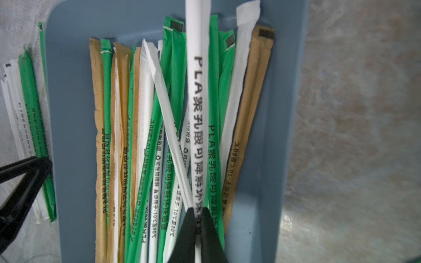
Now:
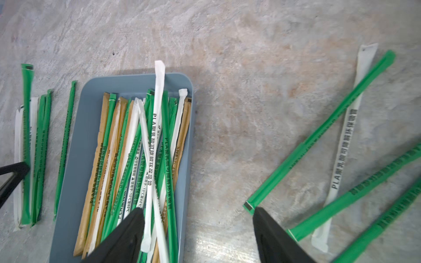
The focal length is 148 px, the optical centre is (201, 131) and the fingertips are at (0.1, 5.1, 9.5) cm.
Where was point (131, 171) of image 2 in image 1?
[151, 180]
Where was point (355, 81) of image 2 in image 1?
out of view
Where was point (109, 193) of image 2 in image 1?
[124, 205]
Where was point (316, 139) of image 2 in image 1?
out of view
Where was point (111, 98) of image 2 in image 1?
[103, 49]
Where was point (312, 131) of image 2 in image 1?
out of view
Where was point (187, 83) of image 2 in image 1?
out of view
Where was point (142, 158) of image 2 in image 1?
[168, 160]
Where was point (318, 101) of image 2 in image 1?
out of view
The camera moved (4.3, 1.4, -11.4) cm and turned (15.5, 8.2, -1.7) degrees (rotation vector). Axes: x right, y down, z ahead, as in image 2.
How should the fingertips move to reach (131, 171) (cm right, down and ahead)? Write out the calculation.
In image 1: (151, 180)
Lens distortion: small
Without the rotation = (151, 180) rotated by (-15.5, -8.2, 1.7) degrees = (114, 233)
Parallax in y = 233 - 171 = 62 px
Pixels from centre = 233 - 131 = 102 px
Depth = (focal length * move down - pixels from centre * move ahead) / parallax = (148 * 1.4 - 102 * (-11.4)) / 62 = (207.2 - (-1162.8)) / 62 = 1370 / 62 = 22.1 cm
Right of the camera ~ -10.5 cm
Down from the camera ~ 5.6 cm
Offset = (right, down, depth) - fingertips = (-10.5, 5.6, 22.1) - (0.1, 5.1, 9.5) = (-10.6, 0.5, 12.6) cm
Between the fingers? no
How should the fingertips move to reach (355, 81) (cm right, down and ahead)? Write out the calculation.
In image 1: out of view, so can't triangulate
Estimated depth ~ 18.4 cm
Right of the camera ~ 19.3 cm
Down from the camera ~ -5.8 cm
Offset = (right, down, depth) - fingertips = (19.3, -5.8, 18.4) - (0.1, 5.1, 9.5) = (19.2, -10.9, 8.9) cm
Between the fingers? no
